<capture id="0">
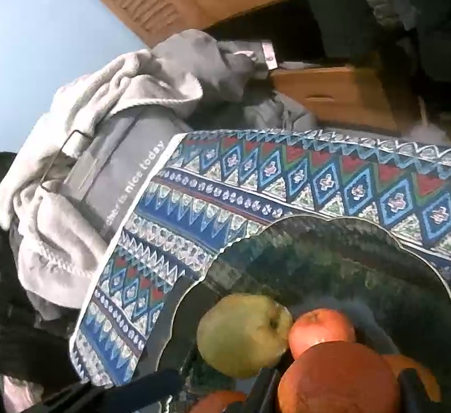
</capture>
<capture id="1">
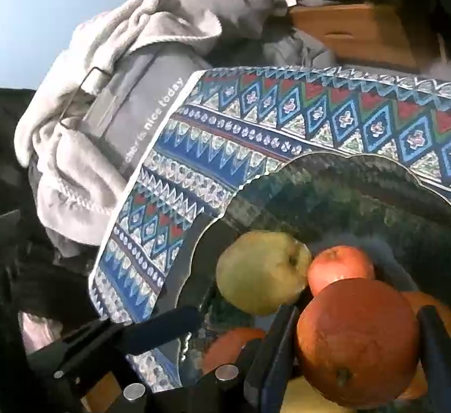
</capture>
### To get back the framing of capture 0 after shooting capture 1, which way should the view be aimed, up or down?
Up.

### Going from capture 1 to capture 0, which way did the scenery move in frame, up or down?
Down.

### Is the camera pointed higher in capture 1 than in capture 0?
No.

